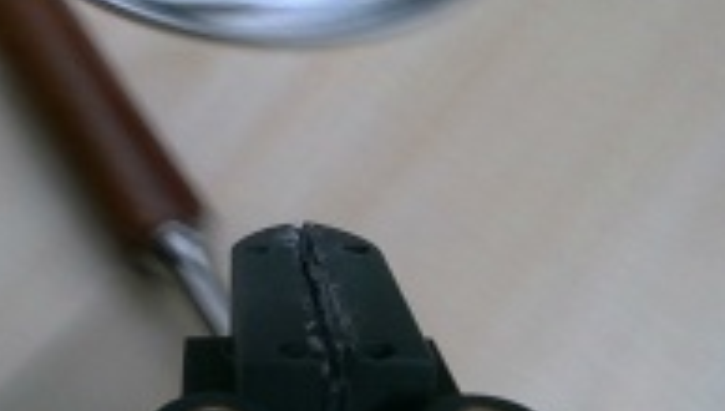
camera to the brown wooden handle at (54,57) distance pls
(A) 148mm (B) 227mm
(A) 148mm
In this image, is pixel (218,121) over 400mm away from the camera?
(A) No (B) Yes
(A) No
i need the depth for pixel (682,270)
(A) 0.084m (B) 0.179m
(B) 0.179m
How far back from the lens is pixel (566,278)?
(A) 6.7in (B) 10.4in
(A) 6.7in
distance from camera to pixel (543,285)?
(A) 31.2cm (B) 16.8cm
(B) 16.8cm
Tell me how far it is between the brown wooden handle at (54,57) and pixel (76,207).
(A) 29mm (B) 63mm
(A) 29mm
